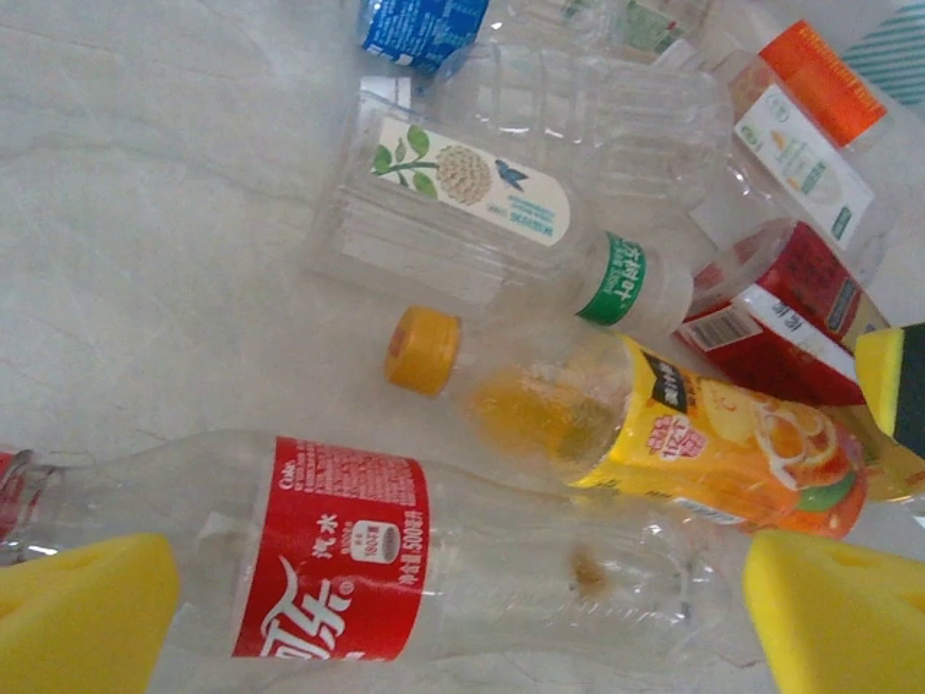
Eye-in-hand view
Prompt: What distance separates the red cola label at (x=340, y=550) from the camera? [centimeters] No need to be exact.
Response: 15 cm.

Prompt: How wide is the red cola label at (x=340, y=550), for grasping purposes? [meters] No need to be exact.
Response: 0.04 m.

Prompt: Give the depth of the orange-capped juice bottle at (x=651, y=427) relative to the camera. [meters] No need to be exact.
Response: 0.20 m.

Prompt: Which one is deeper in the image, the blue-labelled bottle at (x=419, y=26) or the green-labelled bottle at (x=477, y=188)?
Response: The blue-labelled bottle.

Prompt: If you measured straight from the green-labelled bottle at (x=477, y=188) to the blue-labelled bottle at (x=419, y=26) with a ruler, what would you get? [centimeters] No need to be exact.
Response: 9 cm.

